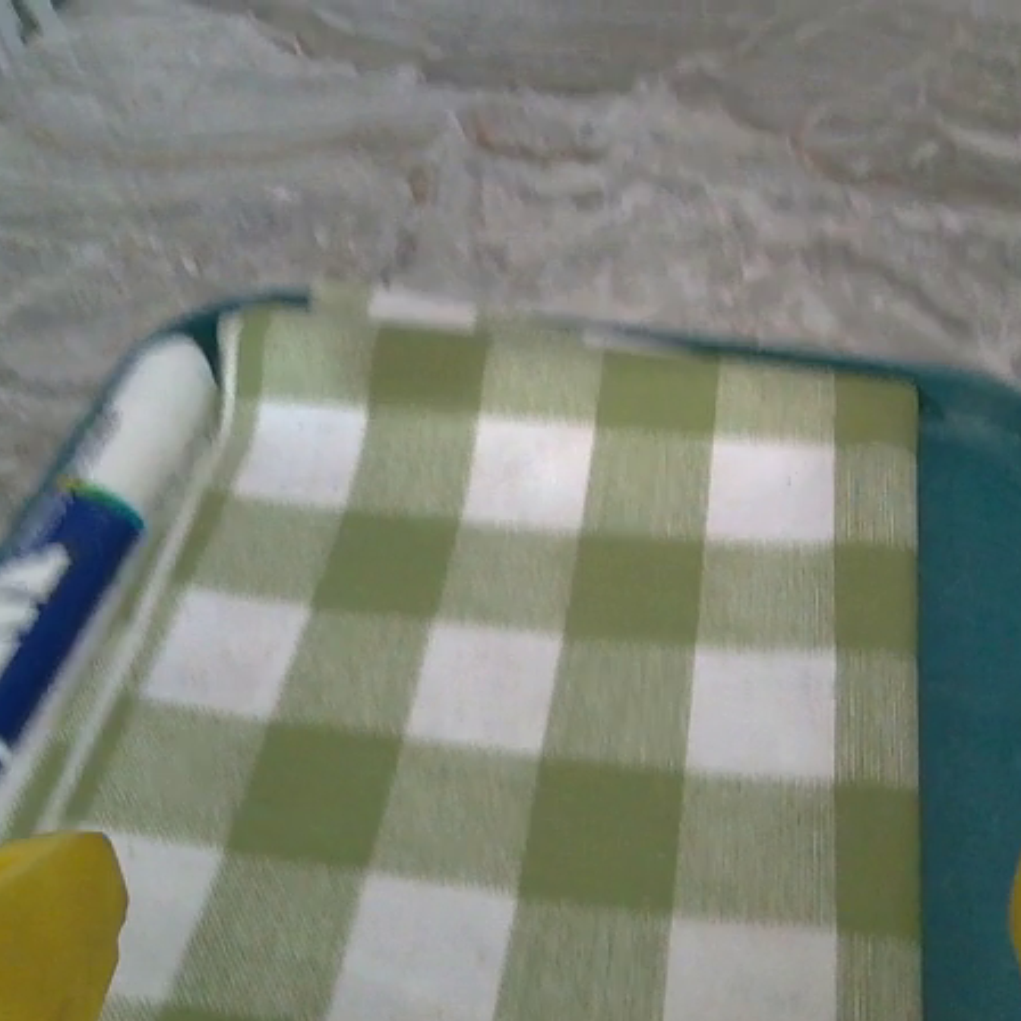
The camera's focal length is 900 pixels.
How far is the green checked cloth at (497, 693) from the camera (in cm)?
16.3
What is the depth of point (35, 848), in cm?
8.4
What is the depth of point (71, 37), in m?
0.334
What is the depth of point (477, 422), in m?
0.193
